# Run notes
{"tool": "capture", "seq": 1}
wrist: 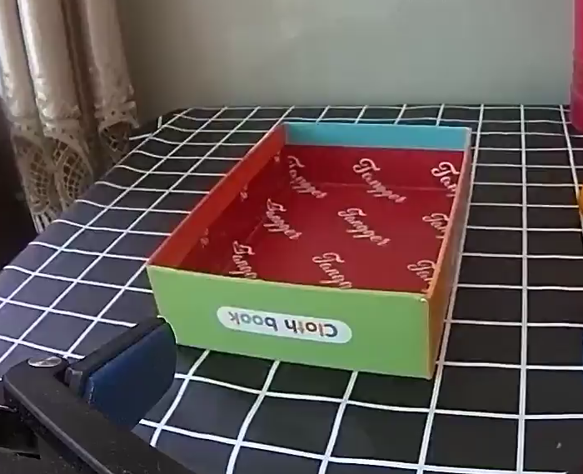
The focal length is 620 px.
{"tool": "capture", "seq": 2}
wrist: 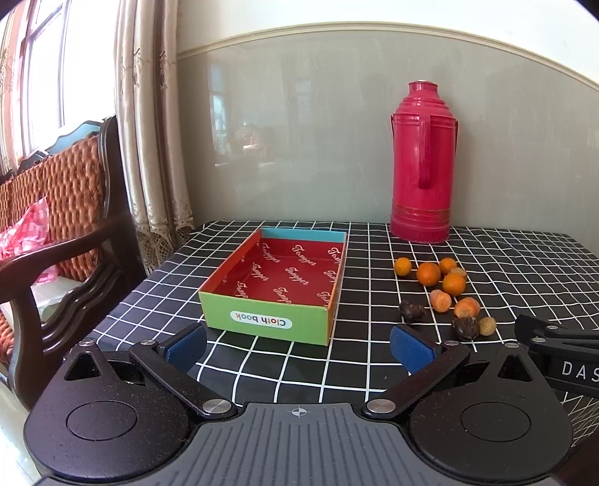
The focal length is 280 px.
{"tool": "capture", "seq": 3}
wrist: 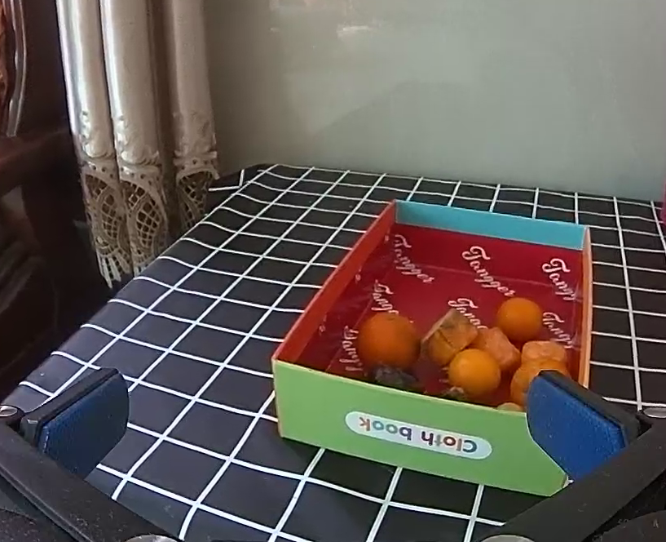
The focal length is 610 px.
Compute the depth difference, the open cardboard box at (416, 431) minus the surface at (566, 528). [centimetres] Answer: Around 23.3 cm deeper.
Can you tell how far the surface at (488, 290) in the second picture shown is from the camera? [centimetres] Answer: Its depth is about 38.7 cm.
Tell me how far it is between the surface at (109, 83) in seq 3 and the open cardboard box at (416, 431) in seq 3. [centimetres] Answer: ~54.8 cm
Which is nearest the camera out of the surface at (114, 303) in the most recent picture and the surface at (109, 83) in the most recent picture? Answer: The surface at (114, 303) in the most recent picture is closer.
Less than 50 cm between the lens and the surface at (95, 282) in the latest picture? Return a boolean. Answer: False
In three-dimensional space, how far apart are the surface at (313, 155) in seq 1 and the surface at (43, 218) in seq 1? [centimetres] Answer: I'd say 44.7 cm.
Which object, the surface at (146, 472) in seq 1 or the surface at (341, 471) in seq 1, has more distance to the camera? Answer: The surface at (341, 471) in seq 1 lies farther out.
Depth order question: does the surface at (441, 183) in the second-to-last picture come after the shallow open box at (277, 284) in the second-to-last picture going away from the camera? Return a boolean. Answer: True
